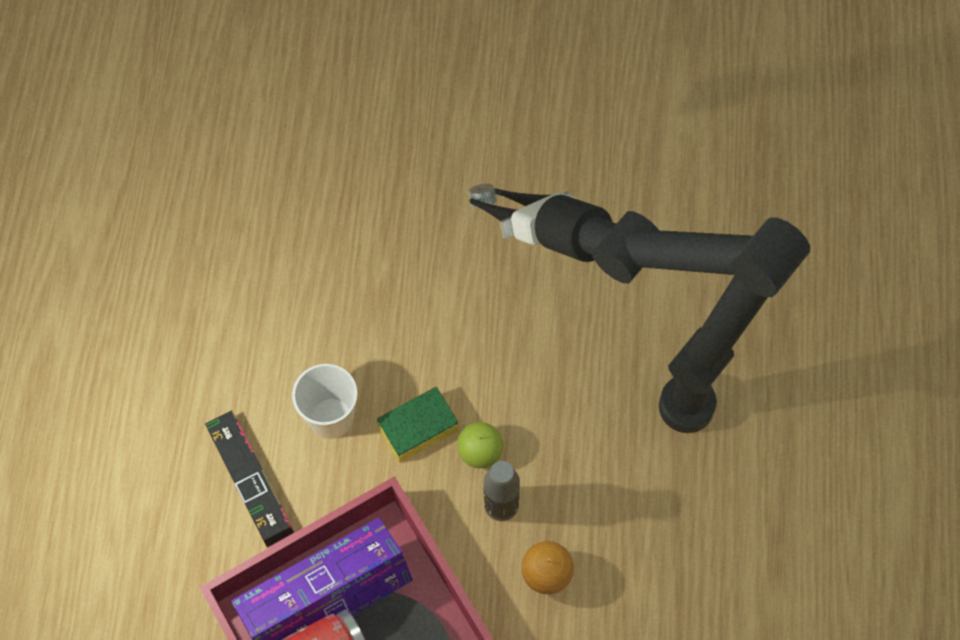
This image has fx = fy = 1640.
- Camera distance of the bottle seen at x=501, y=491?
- approximately 7.2 feet
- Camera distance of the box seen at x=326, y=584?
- approximately 7.1 feet
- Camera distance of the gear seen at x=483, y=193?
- approximately 7.4 feet
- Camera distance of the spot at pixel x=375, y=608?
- approximately 7.3 feet
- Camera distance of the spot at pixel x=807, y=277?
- approximately 8.0 feet
